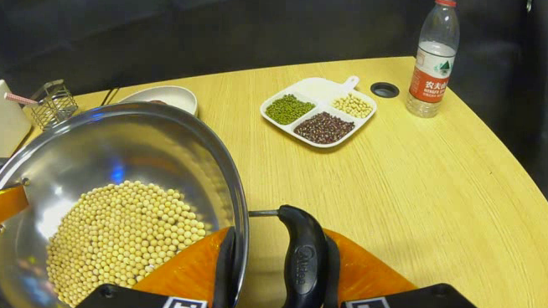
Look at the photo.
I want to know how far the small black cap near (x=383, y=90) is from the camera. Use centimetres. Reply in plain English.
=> The range from the camera to the small black cap near (x=383, y=90) is 48.1 centimetres.
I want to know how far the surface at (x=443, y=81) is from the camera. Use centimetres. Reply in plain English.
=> The range from the camera to the surface at (x=443, y=81) is 34.9 centimetres.
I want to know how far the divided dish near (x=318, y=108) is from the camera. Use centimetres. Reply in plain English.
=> The range from the camera to the divided dish near (x=318, y=108) is 43.2 centimetres.
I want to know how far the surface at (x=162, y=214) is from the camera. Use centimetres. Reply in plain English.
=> The range from the camera to the surface at (x=162, y=214) is 20.5 centimetres.
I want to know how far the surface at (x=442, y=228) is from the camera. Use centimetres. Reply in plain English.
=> The range from the camera to the surface at (x=442, y=228) is 26.0 centimetres.
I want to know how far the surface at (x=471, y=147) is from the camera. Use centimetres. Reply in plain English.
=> The range from the camera to the surface at (x=471, y=147) is 34.2 centimetres.
